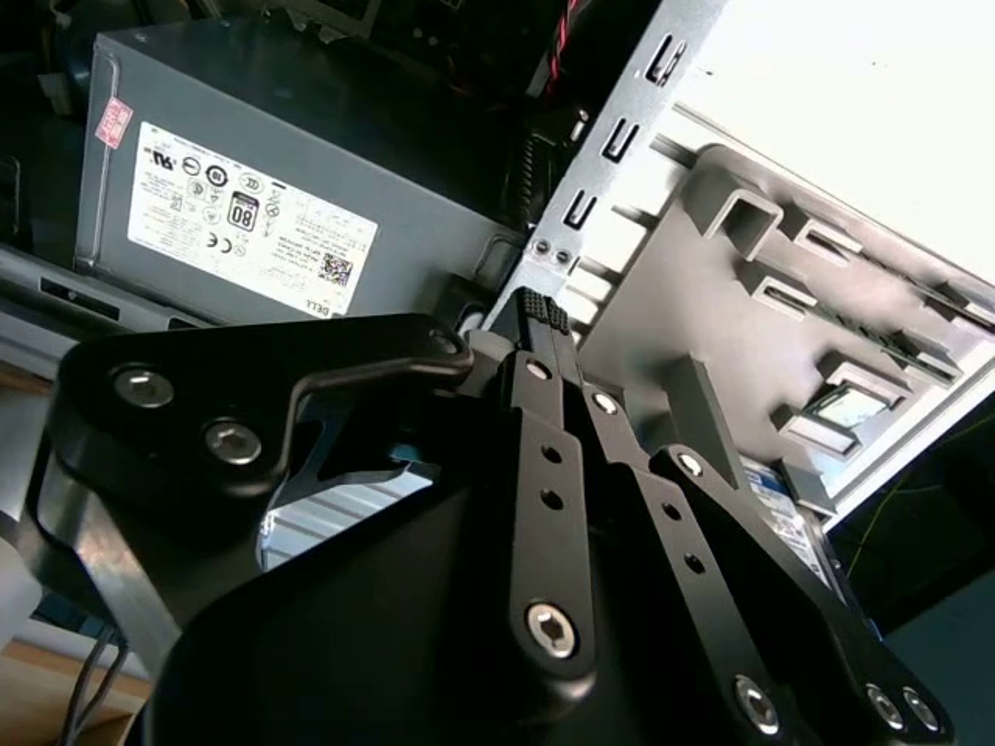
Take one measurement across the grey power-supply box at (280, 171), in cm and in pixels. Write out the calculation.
True size ≈ 14.5 cm
Endpoints: (84, 171), (506, 171)
Size in the image = 506 - 84 = 422 px
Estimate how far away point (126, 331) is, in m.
0.217
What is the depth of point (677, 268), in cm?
36.4
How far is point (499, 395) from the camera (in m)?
0.116
